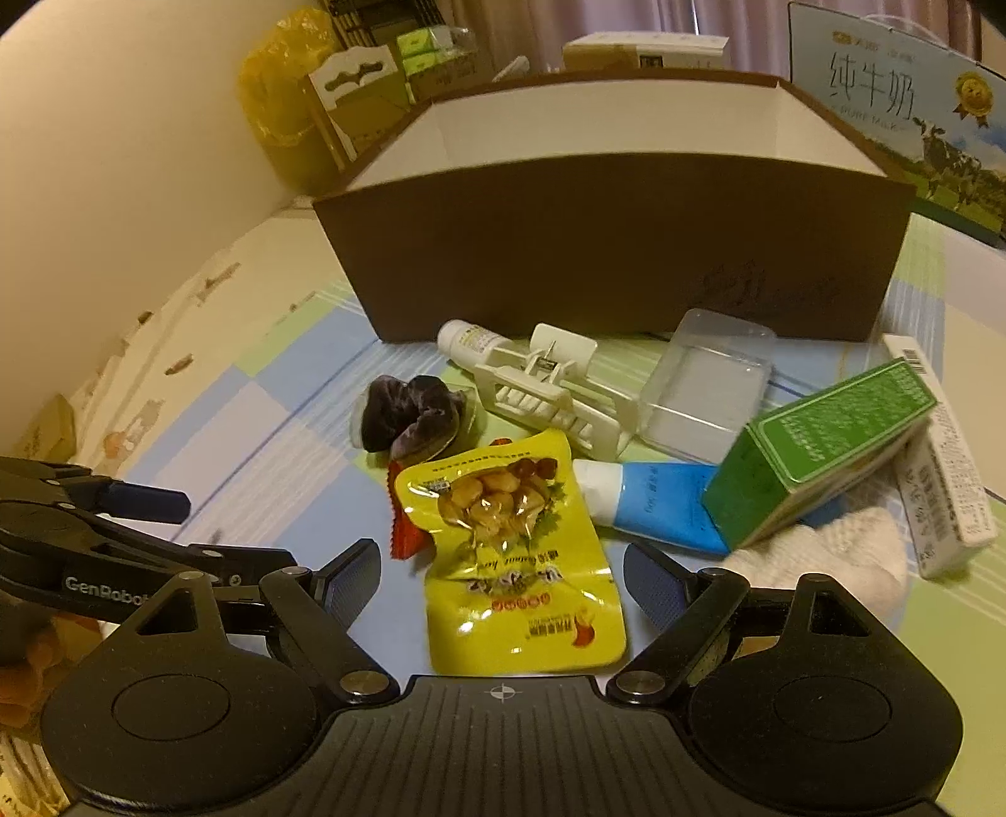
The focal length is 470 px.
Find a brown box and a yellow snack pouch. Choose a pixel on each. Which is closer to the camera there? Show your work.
Brown box: pixel (581, 202), depth ~ 21.3 cm
Yellow snack pouch: pixel (522, 594), depth ~ 18.1 cm
Depths: 18.1 < 21.3
Closer to the camera: yellow snack pouch
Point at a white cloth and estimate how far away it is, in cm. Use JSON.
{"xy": [861, 548], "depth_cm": 12.8}
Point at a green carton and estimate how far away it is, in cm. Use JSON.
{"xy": [798, 455], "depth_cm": 13.7}
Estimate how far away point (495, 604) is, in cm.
18.2
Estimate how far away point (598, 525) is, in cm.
21.0
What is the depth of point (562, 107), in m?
0.36
